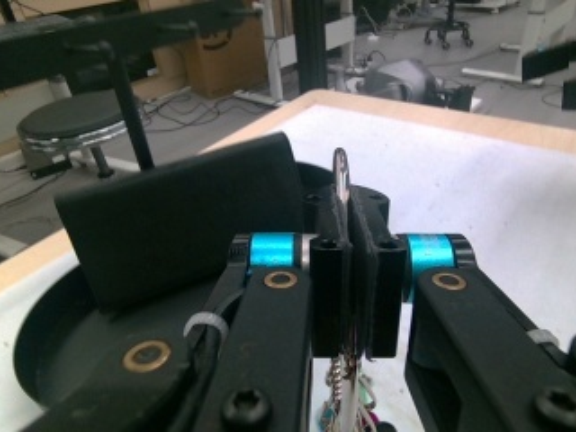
Prompt: Is pixel (193, 207) nearer the camera than pixel (213, 99), or is it the reverse?
Response: pixel (193, 207)

Prompt: Checking: how far is pixel (15, 155) from my camera right now, in meters? Just the number.
Response: 2.17

Prompt: For this image, determine the depth of pixel (494, 54). Use meters. Just the number.
Response: 2.76

Prompt: please estimate depth for pixel (227, 211)
Use meters. Just the number.
Response: 0.33

Prompt: Need to know the nearer one: pixel (537, 38) or pixel (63, 143).
Response: pixel (63, 143)

